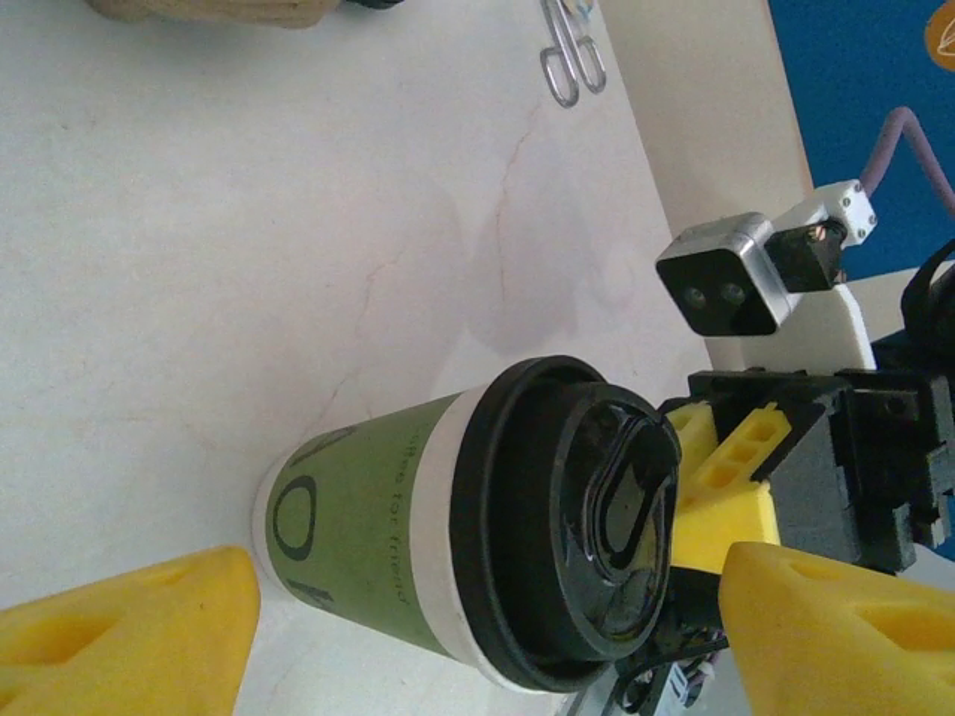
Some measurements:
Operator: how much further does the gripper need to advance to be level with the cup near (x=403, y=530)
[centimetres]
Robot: 4.3 cm
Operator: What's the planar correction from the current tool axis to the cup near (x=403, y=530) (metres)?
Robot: 0.020 m left, then 0.029 m down
